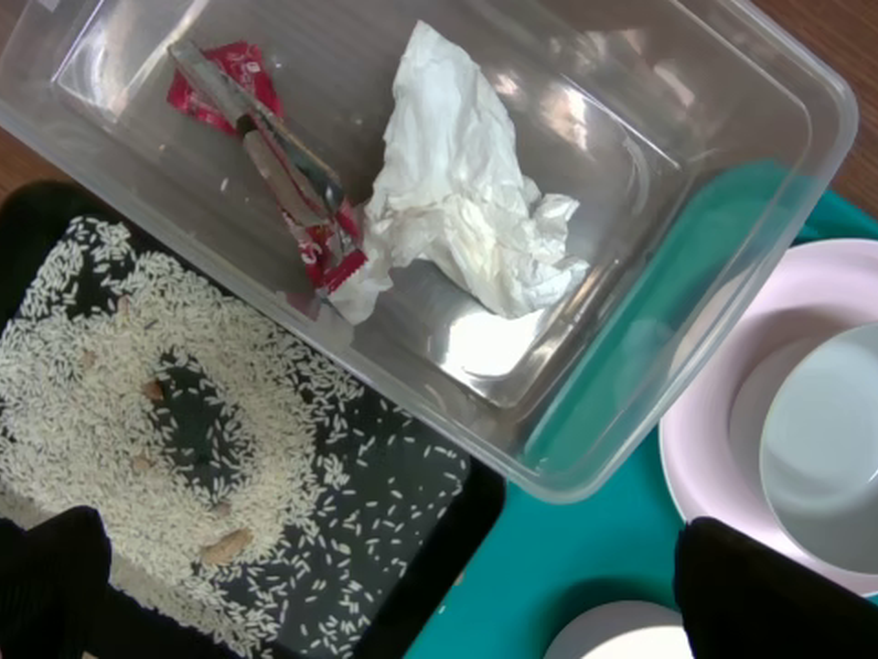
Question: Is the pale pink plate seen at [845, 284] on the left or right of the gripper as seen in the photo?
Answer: Right, as far as I can tell.

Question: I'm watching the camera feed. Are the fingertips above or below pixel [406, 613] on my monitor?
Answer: The fingertips appear above pixel [406, 613] in the photo.

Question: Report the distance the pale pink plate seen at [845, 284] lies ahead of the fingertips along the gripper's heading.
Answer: 21.7 cm forward.

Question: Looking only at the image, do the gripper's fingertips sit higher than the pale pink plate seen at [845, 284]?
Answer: No.

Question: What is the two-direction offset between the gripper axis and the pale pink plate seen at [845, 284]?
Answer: You'd move 23.5 cm right and 4.1 cm down.

